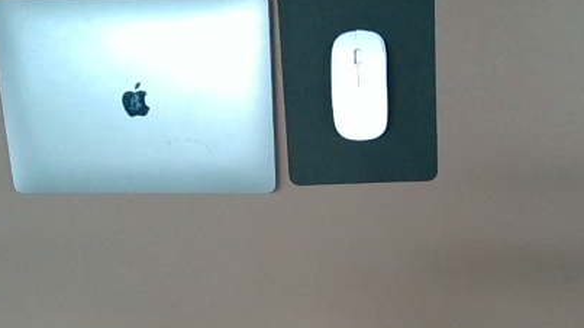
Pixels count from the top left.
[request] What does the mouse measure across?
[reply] roughly 5.8 centimetres
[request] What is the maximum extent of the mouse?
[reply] roughly 11.2 centimetres
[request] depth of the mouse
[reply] roughly 57.4 centimetres
